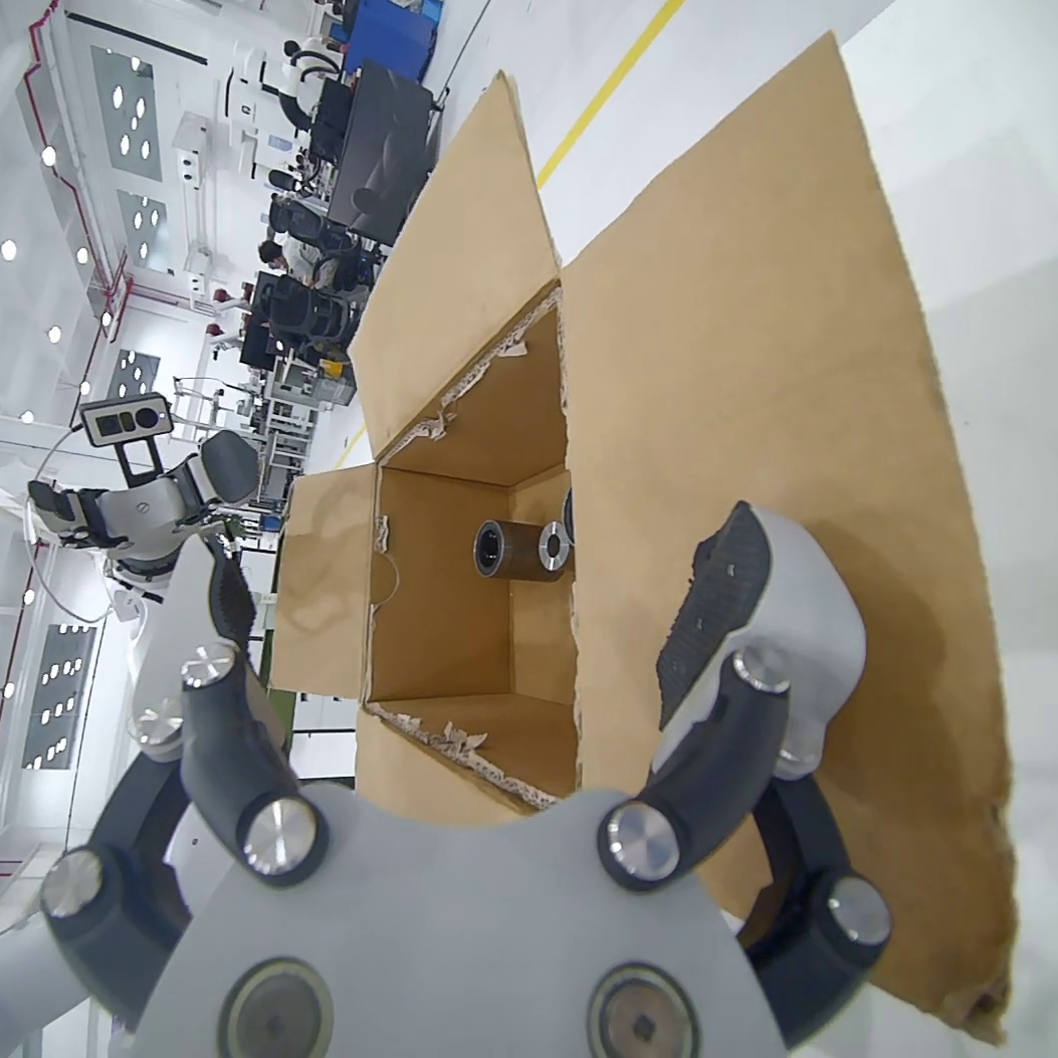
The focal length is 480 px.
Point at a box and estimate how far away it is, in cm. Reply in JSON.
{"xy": [754, 278], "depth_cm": 12.0}
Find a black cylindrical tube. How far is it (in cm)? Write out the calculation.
Location: (503, 544)
Opposite edges: (516, 578), (520, 522)
Size in the image = sqrt((520 - 516)**2 + (578 - 522)**2) = 56 px
Actual size ~ 5.3 cm
Distance = focal length * actual size / size in the image = 480 * 5.3 / 56 = 45.4 cm
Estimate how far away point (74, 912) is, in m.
0.055
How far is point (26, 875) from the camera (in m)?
4.904
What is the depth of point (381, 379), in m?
0.430
